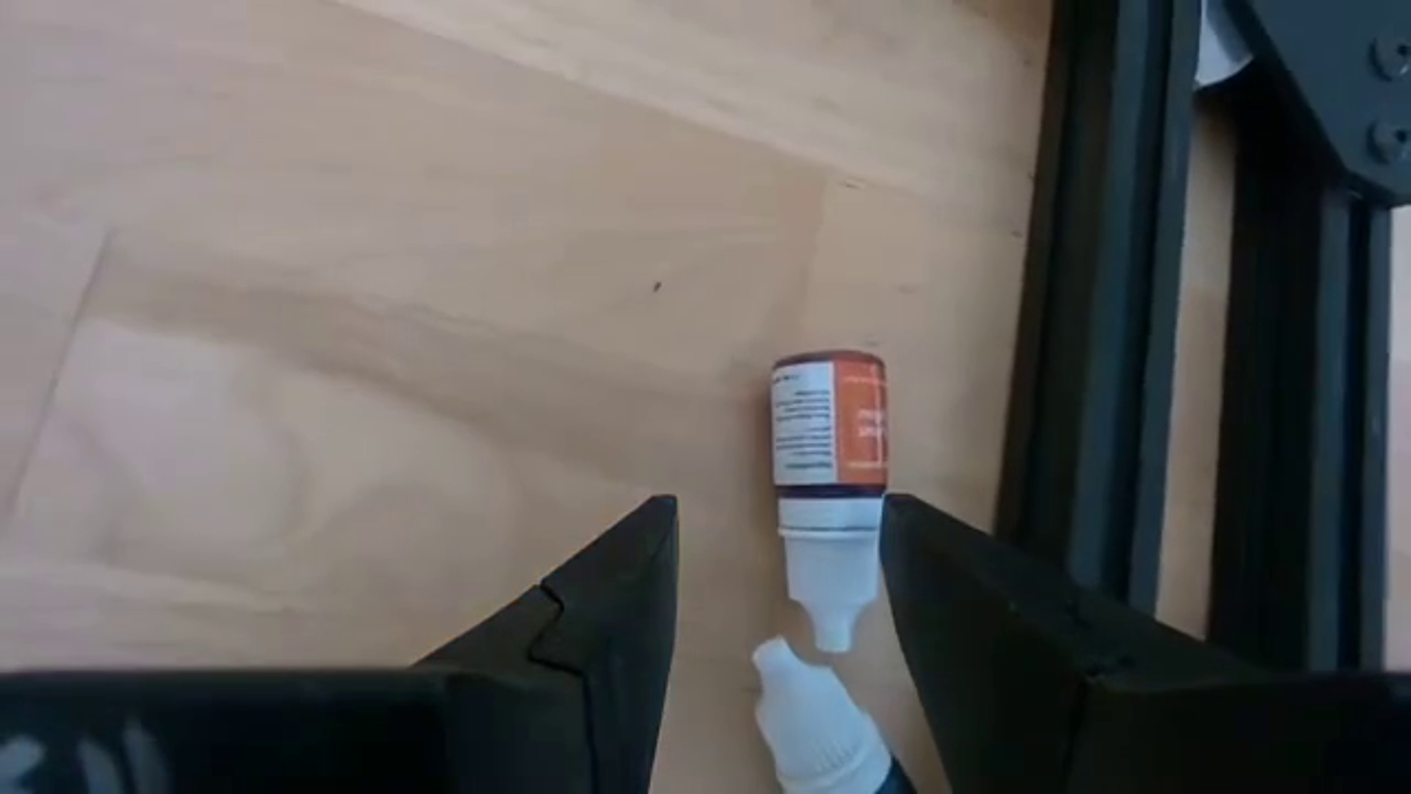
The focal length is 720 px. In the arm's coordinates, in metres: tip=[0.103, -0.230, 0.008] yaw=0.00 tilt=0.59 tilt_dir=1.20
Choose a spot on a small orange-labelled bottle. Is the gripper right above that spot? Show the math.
Small orange-labelled bottle: at (832, 453)
Going straight down, the gripper lands at: (747, 524)
Gap right in the image ≈ 0.010 m
Gap up in the image ≈ 0.012 m
Image right, in the arm's axes = (cos(yaw), sin(yaw)) = (cos(0.00), sin(0.00)) = (1.000, 0.000)
Image up, in the arm's axes = (-sin(yaw), cos(yaw)) = (0.000, 1.000)
Move = gap right × image right + gap up × image up = 0.010 × (1.000, 0.000) + 0.012 × (0.000, 1.000) = (0.010, 0.012) m
Goal = tip + move = (0.103, -0.230) + (0.010, 0.012) = (0.113, -0.218) m
Length of the move = √(0.010² + 0.012²) = 0.016 m
Lined up (within 0.02 m)? 0.016 < 0.02, so yes
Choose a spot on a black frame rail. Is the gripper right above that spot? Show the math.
Black frame rail: at (1103, 331)
Going straight down, the gripper lands at: (747, 524)
Gap right in the image ≈ 0.065 m
Gap up in the image ≈ 0.036 m
Image right, in the arm's axes = (cos(yaw), sin(yaw)) = (cos(0.00), sin(0.00)) = (1.000, 0.000)
Image up, in the arm's axes = (-sin(yaw), cos(yaw)) = (0.000, 1.000)
Move = gap right × image right + gap up × image up = 0.065 × (1.000, 0.000) + 0.036 × (0.000, 1.000) = (0.065, 0.036) m
Goal = tip + move = (0.103, -0.230) + (0.065, 0.036) = (0.168, -0.194) m
Length of the move = √(0.065² + 0.036²) = 0.074 m
Lined up (within 0.02 m)? 0.074 ≥ 0.02, so no
